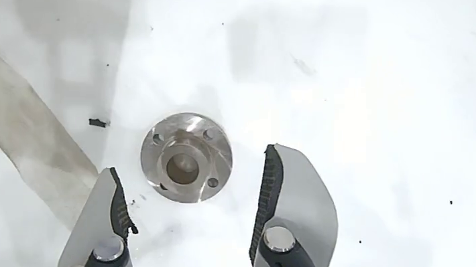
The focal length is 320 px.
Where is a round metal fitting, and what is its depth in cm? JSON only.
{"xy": [185, 157], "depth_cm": 19.2}
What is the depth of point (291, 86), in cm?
18.2
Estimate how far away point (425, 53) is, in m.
0.17
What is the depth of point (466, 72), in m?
0.17
